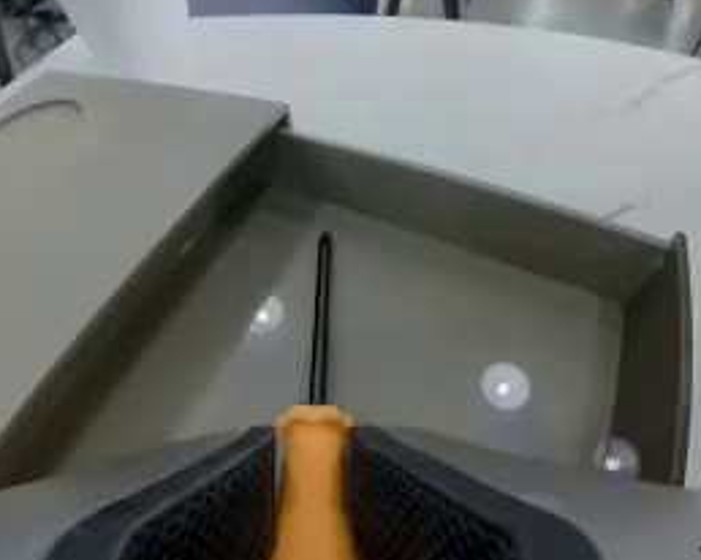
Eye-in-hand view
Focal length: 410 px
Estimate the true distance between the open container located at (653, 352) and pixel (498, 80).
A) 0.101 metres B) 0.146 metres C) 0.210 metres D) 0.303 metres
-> C) 0.210 metres
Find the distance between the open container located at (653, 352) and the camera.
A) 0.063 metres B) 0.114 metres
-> B) 0.114 metres
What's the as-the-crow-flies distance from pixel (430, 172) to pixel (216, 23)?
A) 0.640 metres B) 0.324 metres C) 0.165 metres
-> B) 0.324 metres
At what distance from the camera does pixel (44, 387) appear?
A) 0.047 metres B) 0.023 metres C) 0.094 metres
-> C) 0.094 metres
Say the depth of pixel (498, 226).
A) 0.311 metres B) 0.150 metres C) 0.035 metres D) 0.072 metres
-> B) 0.150 metres
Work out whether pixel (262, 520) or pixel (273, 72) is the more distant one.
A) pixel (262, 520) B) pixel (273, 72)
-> B) pixel (273, 72)
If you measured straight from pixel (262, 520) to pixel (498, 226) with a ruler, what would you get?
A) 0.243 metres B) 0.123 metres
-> B) 0.123 metres
